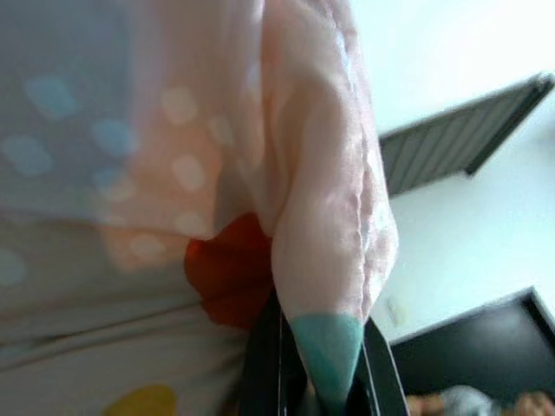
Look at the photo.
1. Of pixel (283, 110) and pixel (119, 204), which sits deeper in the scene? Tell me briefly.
Pixel (119, 204) is further.
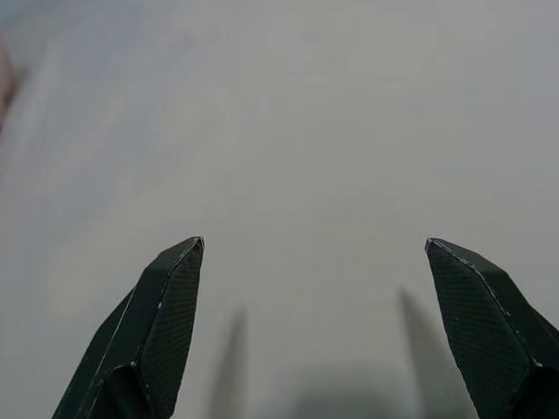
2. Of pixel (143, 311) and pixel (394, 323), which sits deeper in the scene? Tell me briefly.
Pixel (394, 323) is further.
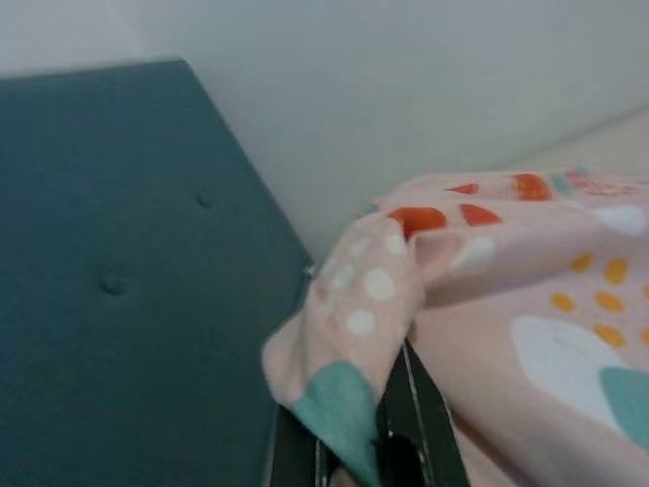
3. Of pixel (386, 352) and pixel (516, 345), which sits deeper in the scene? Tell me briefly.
Pixel (516, 345) is further.
